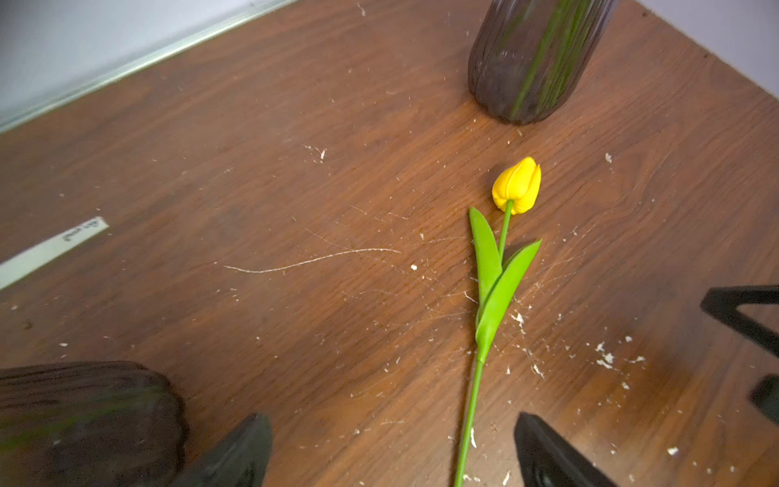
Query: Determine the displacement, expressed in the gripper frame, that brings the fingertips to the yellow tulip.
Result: 0.106 m right, 0.040 m up and 0.165 m forward.
